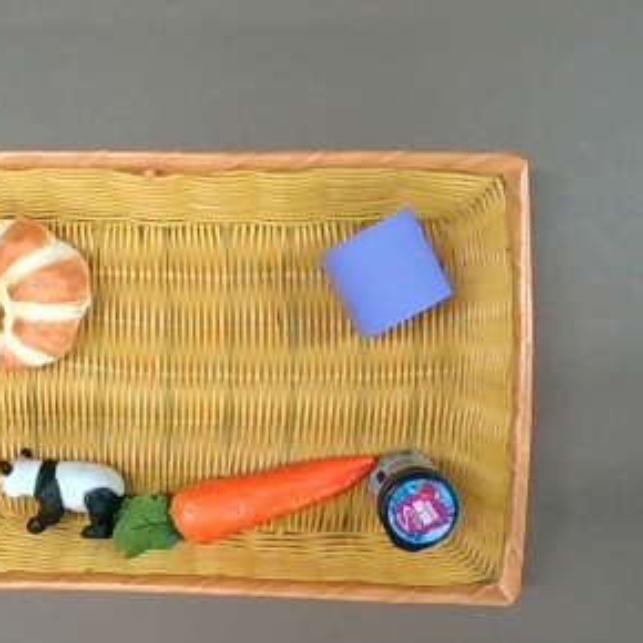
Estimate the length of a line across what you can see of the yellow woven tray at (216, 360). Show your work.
Real size ≈ 27.8 cm
Edge pixels: (212, 589), (214, 153)
Size in the image = √((214 - 212)² + (589 - 153)²) = 436 px
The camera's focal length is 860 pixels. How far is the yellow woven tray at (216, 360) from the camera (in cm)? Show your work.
Distance = focal length × real size / size in the image = 860 × 27.8 / 436 = 54.8 cm
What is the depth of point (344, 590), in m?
0.56
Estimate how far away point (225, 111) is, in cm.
58.1
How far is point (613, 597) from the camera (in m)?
0.61
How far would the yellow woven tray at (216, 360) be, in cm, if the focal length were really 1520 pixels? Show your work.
Distance = focal length × real size / size in the image = 1520 × 27.8 / 436 = 96.9 cm
